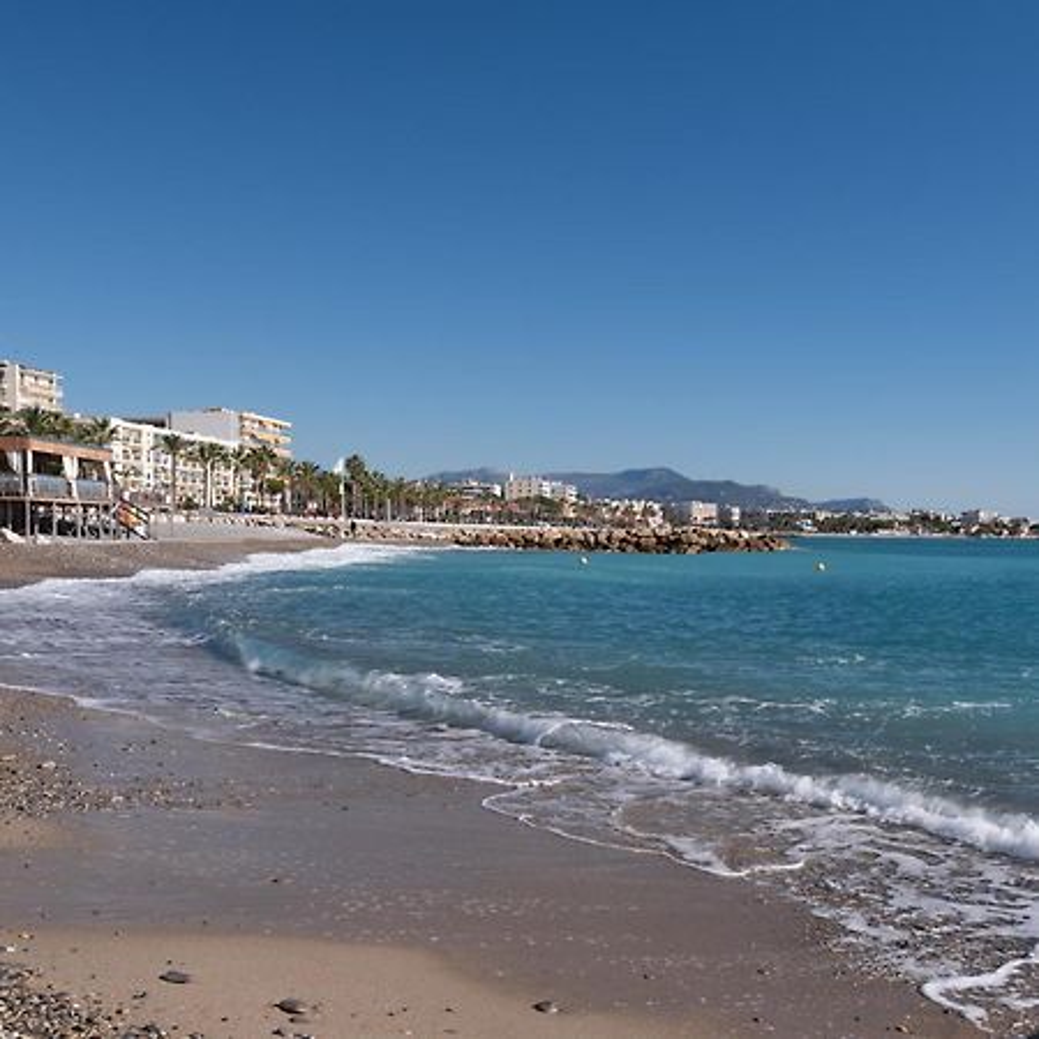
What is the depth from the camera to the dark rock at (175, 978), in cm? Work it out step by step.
Opposite edges: (159, 975), (191, 979)
Physical size parallel to the image plane ~ 16.6 cm
Size in pixels = sqrt((191 - 159)**2 + (979 - 975)**2) = 32 px
Focal length ~ 1160 px
Distance = focal length * physical size / size in pixels = 1160 * 16.6 / 32 = 601.8 cm
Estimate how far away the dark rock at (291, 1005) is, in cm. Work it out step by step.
Opposite edges: (278, 1000), (305, 1015)
Physical size parallel to the image plane ~ 15.0 cm
Size in pixels = sqrt((305 - 278)**2 + (1015 - 1000)**2) = 31 px
Distance = focal length * physical size / size in pixels = 1160 * 15.0 / 31 = 561.3 cm
